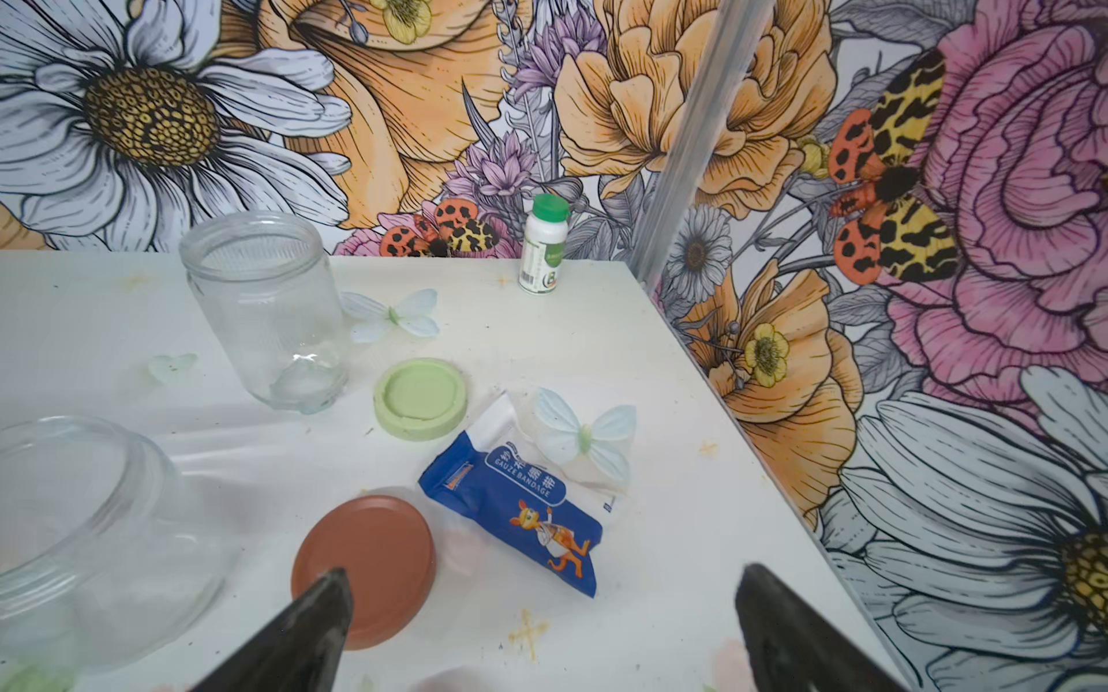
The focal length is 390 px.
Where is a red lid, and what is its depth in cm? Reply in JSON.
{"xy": [371, 537], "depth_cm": 25.1}
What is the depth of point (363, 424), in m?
0.329
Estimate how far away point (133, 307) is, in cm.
37.0
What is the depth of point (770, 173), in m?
0.415
